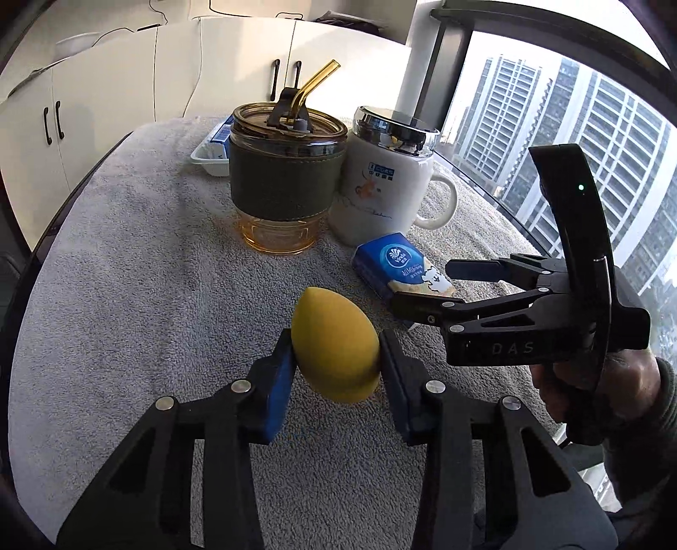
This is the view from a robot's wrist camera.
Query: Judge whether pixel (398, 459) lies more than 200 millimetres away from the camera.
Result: Nope.
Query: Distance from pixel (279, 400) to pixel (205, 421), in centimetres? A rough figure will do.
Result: Around 3 centimetres.
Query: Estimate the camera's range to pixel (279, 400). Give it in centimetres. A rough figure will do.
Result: 8 centimetres.
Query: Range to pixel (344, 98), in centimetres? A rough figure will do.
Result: It's roughly 68 centimetres from the lens.
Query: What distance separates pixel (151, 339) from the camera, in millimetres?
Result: I'd say 139 millimetres.
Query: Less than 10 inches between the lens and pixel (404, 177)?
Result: Yep.
